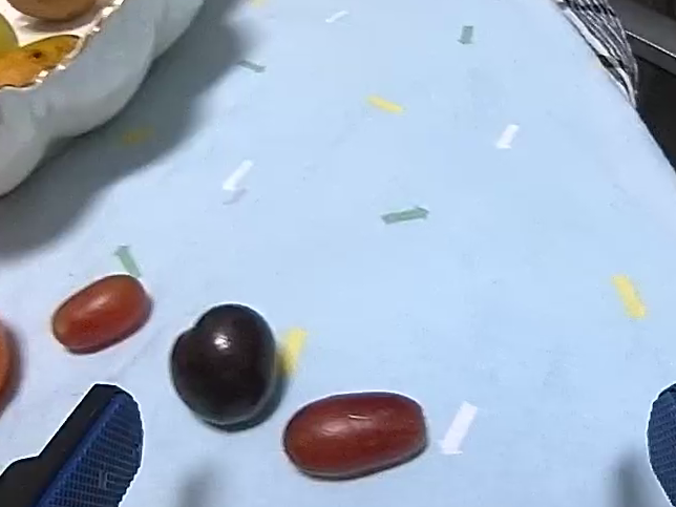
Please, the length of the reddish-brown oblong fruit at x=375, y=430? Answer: 33 millimetres
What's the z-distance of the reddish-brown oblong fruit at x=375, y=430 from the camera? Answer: 137 millimetres
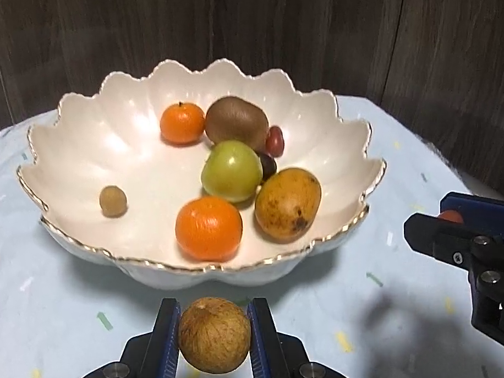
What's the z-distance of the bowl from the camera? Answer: 311 millimetres
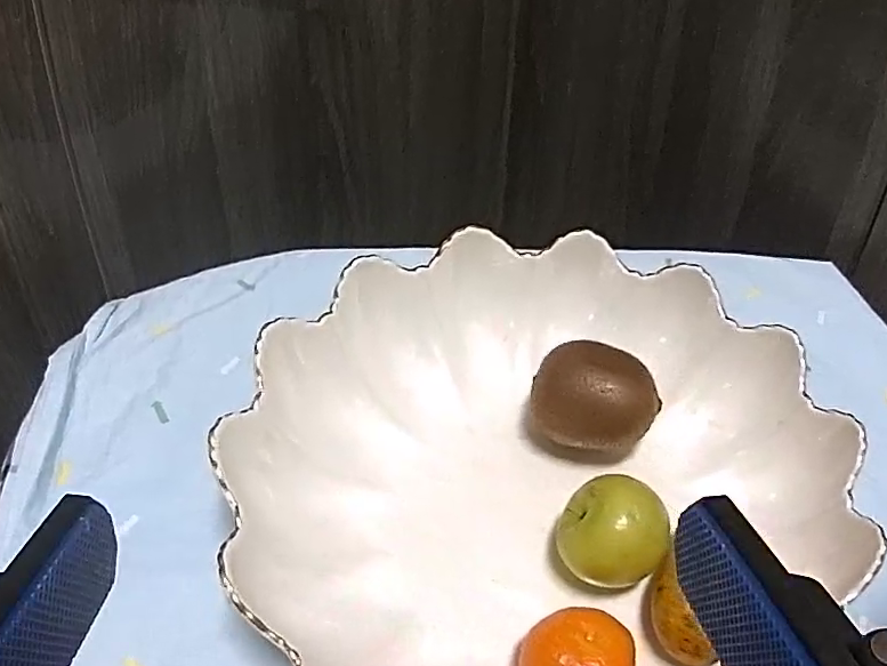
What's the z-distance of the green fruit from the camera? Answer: 259 millimetres
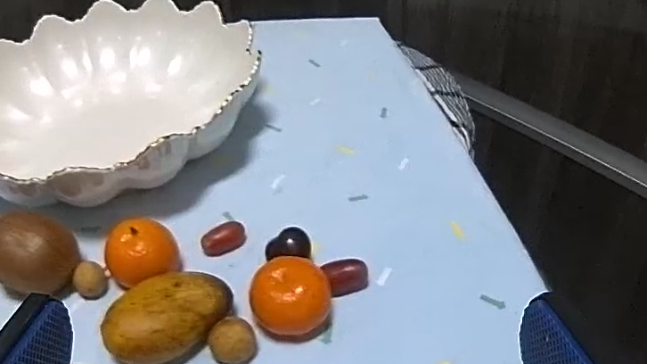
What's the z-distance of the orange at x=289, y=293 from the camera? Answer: 280 millimetres
